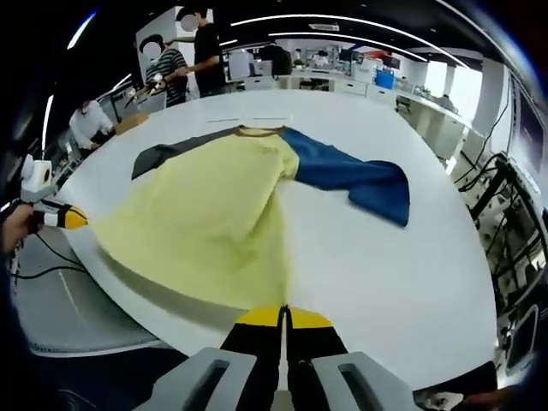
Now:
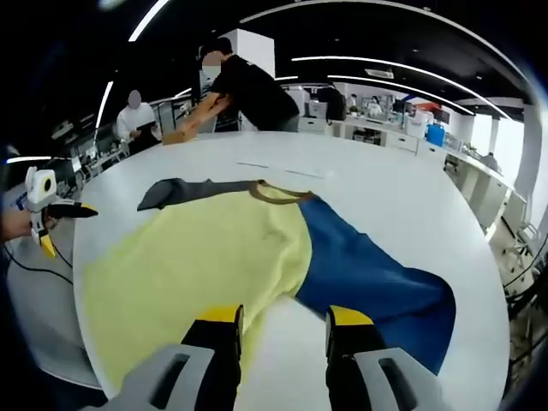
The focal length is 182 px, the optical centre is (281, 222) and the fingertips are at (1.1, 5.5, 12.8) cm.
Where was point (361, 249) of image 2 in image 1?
[331, 153]
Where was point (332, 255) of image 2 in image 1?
[312, 156]
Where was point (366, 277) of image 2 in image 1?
[339, 165]
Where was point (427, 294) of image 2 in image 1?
[385, 170]
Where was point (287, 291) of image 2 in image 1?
[287, 176]
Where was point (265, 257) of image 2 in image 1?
[265, 164]
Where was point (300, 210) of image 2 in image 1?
[280, 137]
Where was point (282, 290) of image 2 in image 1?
[282, 175]
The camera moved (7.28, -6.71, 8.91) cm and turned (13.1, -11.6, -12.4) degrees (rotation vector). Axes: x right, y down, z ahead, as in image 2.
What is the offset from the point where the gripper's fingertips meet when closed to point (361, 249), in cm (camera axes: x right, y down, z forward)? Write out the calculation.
In image 1: (331, 153)
Lens distortion: too large to triangulate
Estimated depth ≈ 22.7 cm
Right of the camera ≈ 10.9 cm
Down from the camera ≈ 3.7 cm
Offset = (right, down, depth) − fingertips = (10.9, 3.7, 22.7) − (1.1, 5.5, 12.8) = (9.8, -1.8, 9.9) cm
Between the fingers? no
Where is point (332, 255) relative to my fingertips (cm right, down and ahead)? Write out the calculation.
In image 1: (312, 156)
Lens distortion: too large to triangulate
Estimated depth ≈ 21.7 cm
Right of the camera ≈ 6.4 cm
Down from the camera ≈ 4.2 cm
Offset = (right, down, depth) − fingertips = (6.4, 4.2, 21.7) − (1.1, 5.5, 12.8) = (5.3, -1.3, 8.9) cm
Between the fingers? no
